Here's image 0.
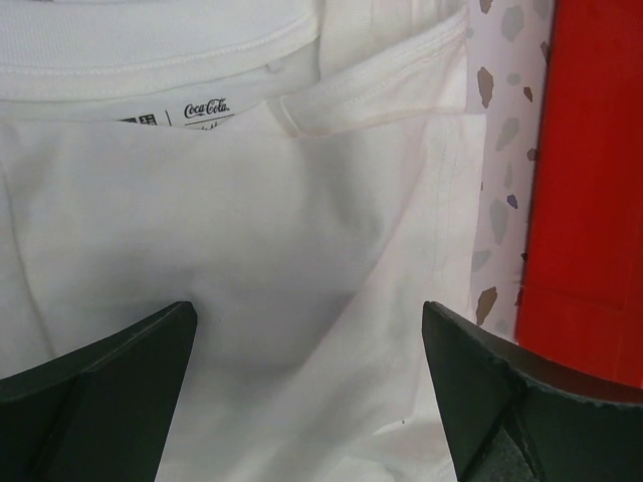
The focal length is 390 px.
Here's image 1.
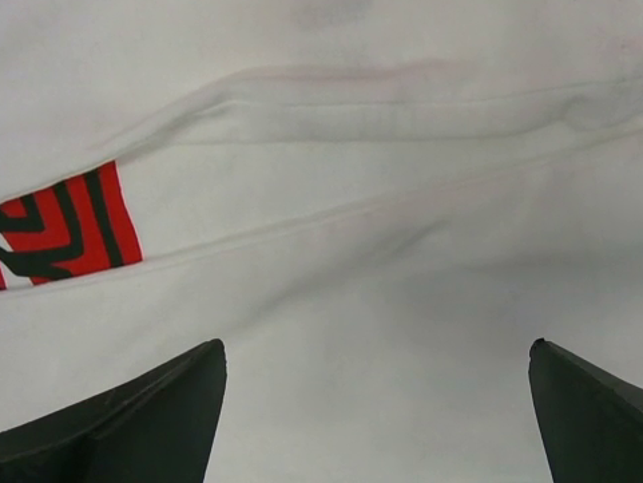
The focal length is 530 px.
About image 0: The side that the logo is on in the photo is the left.
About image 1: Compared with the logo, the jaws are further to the right in the image.
